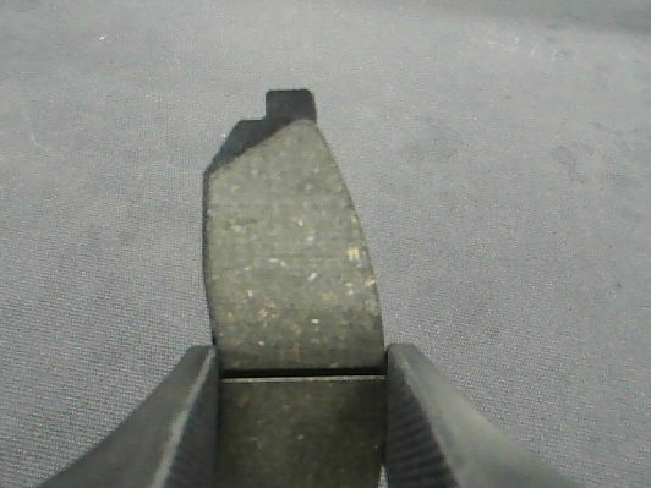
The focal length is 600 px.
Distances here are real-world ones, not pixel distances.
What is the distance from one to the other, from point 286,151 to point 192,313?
0.858ft

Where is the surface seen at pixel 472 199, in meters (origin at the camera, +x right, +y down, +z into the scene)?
(0.109, -0.033, 0.453)

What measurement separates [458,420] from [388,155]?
401 mm

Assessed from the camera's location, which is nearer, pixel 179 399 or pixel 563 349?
pixel 179 399

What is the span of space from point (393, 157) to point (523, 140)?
0.374 feet

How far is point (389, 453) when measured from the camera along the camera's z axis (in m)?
0.12

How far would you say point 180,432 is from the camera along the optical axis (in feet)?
0.28

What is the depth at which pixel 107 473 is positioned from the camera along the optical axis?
77mm

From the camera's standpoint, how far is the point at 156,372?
1.113ft

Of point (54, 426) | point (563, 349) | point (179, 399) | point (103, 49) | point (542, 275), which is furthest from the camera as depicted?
point (103, 49)

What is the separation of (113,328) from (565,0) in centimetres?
60.3

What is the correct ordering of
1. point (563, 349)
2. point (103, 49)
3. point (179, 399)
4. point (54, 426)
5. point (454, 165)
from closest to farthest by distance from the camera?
point (179, 399) < point (54, 426) < point (563, 349) < point (454, 165) < point (103, 49)

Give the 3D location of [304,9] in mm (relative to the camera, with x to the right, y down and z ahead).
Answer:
(-22, -244, 627)

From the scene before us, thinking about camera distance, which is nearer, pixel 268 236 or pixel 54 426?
pixel 268 236

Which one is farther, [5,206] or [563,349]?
[5,206]

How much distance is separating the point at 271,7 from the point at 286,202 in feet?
1.83

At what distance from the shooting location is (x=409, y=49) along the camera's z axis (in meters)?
0.59

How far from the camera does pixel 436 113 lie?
523mm

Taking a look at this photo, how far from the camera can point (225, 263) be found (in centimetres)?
11.8

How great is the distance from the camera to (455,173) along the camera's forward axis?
47.3 centimetres

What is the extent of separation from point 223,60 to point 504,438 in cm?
51.7

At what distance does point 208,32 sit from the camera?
58.1 centimetres

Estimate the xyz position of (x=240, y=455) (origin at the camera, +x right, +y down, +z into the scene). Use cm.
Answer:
(-1.7, 4.1, 11.8)
